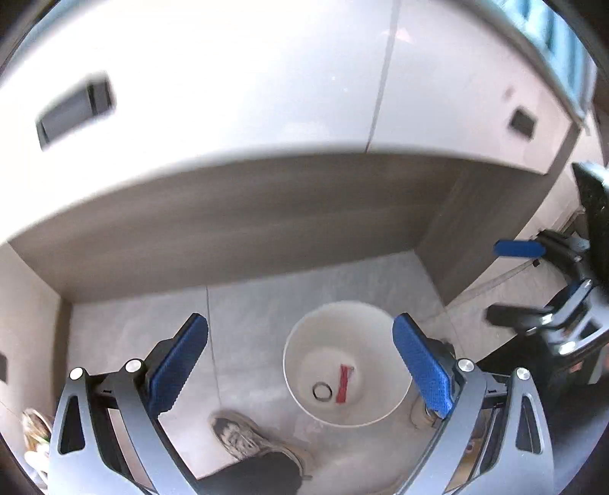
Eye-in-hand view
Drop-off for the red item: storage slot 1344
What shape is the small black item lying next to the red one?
A ring
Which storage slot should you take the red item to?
Slot 1344
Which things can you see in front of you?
A white bin, a black ring, a red item, a shoe, white cabinet fronts and blue-padded grippers
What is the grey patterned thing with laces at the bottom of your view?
It is a shoe on someone's foot.
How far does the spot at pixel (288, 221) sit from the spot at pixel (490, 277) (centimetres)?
76.2 centimeters
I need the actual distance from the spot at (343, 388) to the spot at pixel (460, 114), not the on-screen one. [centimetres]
63.6 centimeters
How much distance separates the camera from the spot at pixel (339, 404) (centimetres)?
52.5 centimeters
